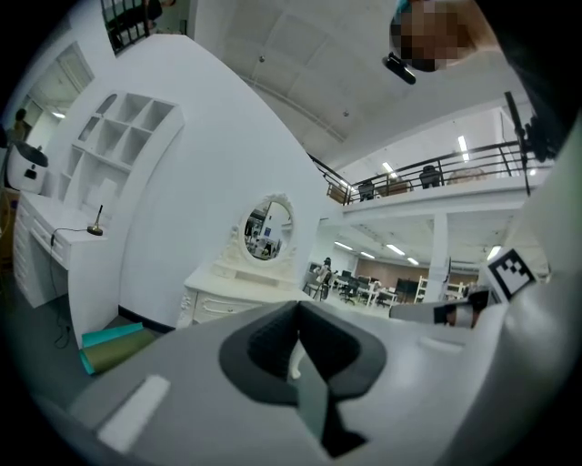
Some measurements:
Operator: Depth-wise, which is further back, the spot at <346, 144> or the table near <227, 292>?
Options: the table near <227, 292> | the spot at <346, 144>
Robot: the spot at <346, 144>
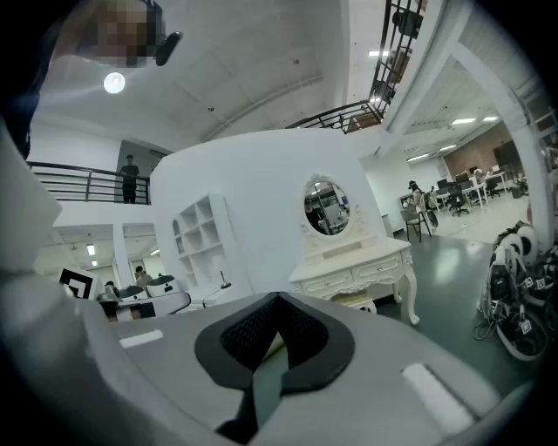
Operator: Depth-wise, which is further back, the table near <349, 266> or the spot at <318, 117>?
Options: the spot at <318, 117> | the table near <349, 266>
Robot: the spot at <318, 117>
